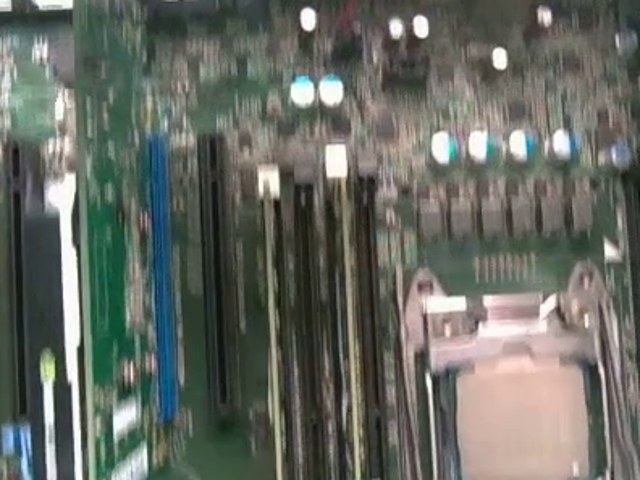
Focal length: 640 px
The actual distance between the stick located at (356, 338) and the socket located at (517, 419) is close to 59 mm.
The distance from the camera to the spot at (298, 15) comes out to 222 mm.
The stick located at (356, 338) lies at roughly 210 mm from the camera.
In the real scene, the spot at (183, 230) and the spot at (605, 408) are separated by 152 mm, point to point.
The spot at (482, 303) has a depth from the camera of 210 mm.
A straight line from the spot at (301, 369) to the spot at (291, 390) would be 7 mm long.
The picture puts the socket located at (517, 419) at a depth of 204 mm.
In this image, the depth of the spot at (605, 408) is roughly 206 mm.
